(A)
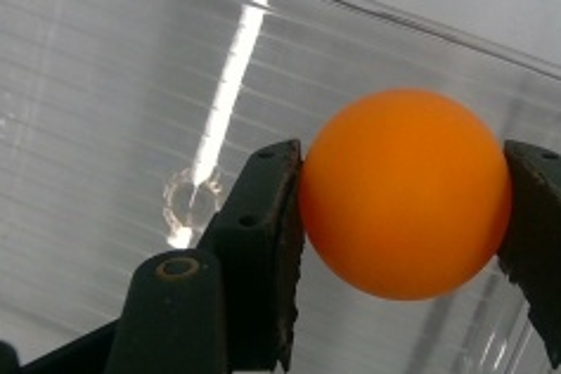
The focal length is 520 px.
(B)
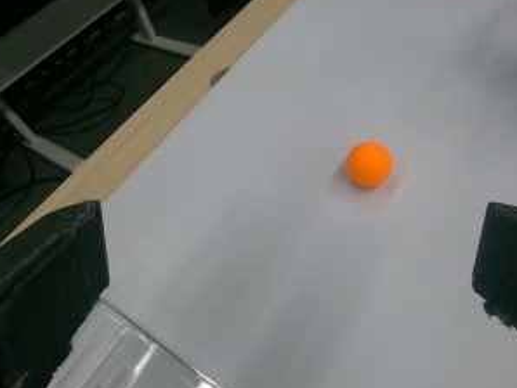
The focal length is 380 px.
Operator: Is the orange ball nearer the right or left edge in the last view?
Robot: Right.
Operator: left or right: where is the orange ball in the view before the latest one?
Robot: Right.
